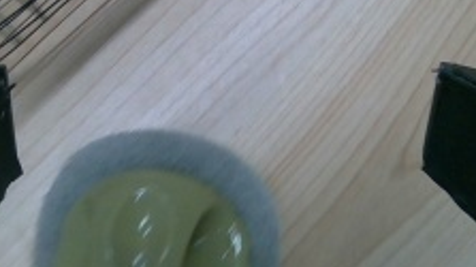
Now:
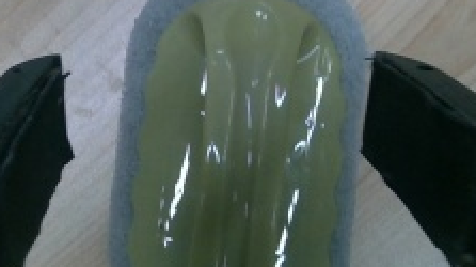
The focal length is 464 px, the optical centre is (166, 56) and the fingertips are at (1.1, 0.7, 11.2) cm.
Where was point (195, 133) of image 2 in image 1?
out of view
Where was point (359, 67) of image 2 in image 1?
[272, 243]
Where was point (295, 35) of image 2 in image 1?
[188, 226]
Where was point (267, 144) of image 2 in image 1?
out of view
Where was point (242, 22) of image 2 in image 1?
[129, 218]
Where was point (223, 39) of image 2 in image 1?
[108, 236]
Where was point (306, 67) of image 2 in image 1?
[204, 253]
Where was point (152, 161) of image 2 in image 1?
out of view
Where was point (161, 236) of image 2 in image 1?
out of view
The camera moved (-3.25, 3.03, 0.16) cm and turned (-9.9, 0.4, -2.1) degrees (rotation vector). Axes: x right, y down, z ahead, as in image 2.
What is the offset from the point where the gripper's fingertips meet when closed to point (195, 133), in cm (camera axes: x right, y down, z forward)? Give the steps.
In image 1: out of view, so can't triangulate
Depth by eye ≈ 12.6 cm
Right of the camera = (x − centre x) × depth / focal length = (195 − 166) × 12.6 / 464 = 0.8 cm
Down from the camera = (y − centre y) × depth / focal length = (133 − 56) × 12.6 / 464 = 2.1 cm
From the fingertips = (right, down, depth) − fingertips = (0.8, 2.1, 12.6) − (1.1, 0.7, 11.2) = (-0.3, 1.4, 1.4) cm
Would closing now pinch that exact spot? maybe
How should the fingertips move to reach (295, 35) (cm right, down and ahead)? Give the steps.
In image 1: (188, 226)
Lens distortion: small
Corrected for the turn = (188, 226) rotated by (9.9, -0.4, 2.1) degrees = (179, 140)
Shift in x = 179 − 295 = -116 px
Pixels from centre = 179 − 166 = 13 px
Depth = (focal length × move right − pixels from centre × move ahead) / shift = (464 × (-3.25) − 13 × 0.16) / (-116) = (-1508 − 2.08) / (-116) = -1510.08 / (-116) = 13.0 cm
Right of the camera = (x − centre x) × depth / focal length = (295 − 166) × 13.0 / 464 = 3.6 cm
Down from the camera = (y − centre y) × depth / focal length = (35 − 56) × 13.0 / 464 = -0.6 cm
From the fingertips = (right, down, depth) − fingertips = (3.6, -0.6, 13.0) − (1.1, 0.7, 11.2) = (2.5, -1.3, 1.8) cm
Would closing now pinch that exact spot? no
